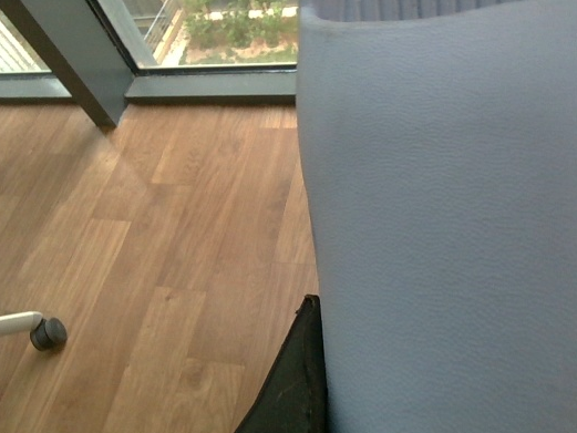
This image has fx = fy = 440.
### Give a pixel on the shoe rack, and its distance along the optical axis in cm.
Shoe rack not found.

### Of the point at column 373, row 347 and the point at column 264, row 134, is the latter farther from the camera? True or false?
True.

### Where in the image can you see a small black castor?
column 45, row 332

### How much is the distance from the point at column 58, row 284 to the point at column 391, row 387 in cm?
91.1

